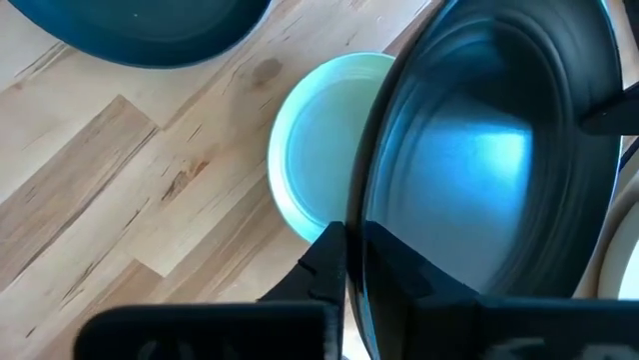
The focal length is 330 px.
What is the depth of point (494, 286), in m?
0.18
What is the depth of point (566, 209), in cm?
19.4
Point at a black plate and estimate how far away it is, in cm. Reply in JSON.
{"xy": [138, 33], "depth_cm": 24.7}
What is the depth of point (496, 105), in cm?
16.0
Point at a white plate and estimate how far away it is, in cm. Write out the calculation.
Location: (322, 115)
Endpoints: (291, 227), (344, 56)
Size in the image = sqrt((344 - 291)^2 + (227 - 56)^2) = 179 px
Actual size: about 16.5 cm
Distance from the camera = focal length * actual size / size in the image = 330 * 16.5 / 179 = 30.4 cm
